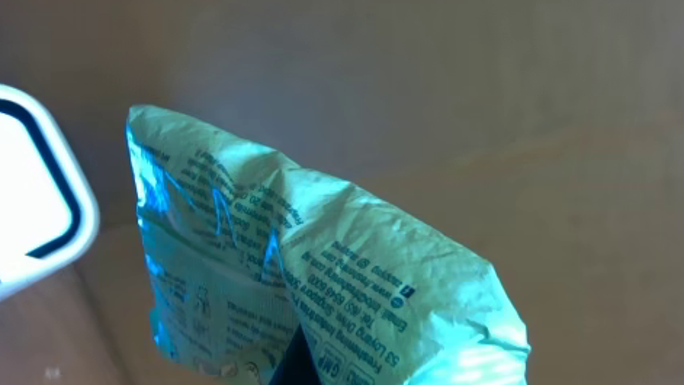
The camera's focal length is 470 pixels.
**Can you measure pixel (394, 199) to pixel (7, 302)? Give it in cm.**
22.4

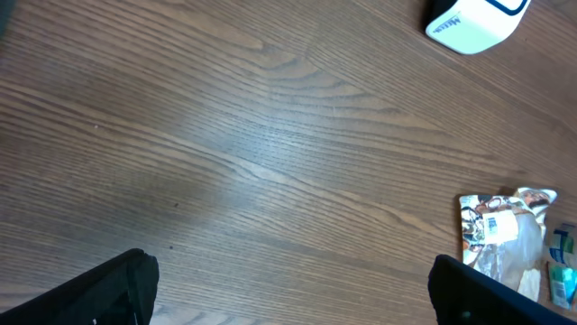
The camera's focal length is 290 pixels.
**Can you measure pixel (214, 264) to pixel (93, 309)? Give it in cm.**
24.1

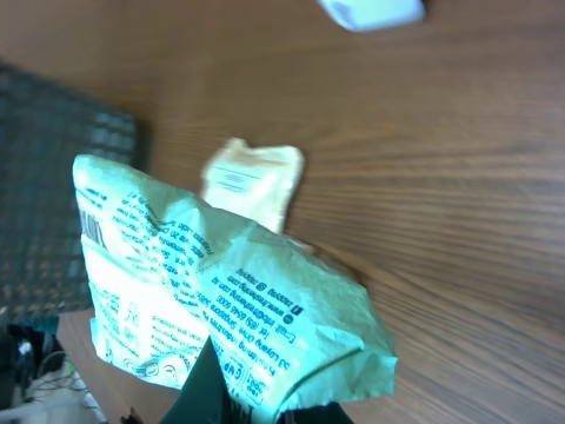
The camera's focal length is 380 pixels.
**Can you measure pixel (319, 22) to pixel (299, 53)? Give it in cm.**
3.9

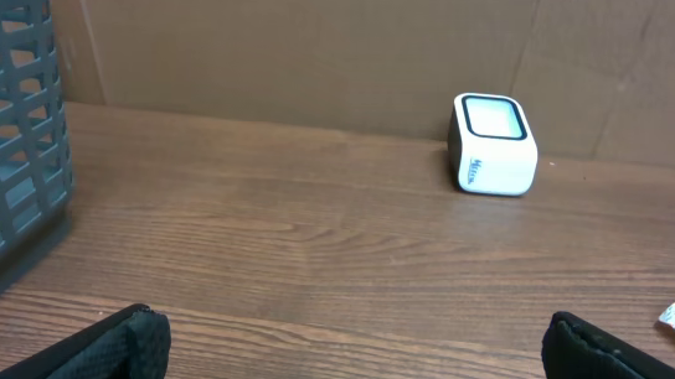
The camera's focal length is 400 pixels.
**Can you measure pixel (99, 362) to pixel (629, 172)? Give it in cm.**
66.9

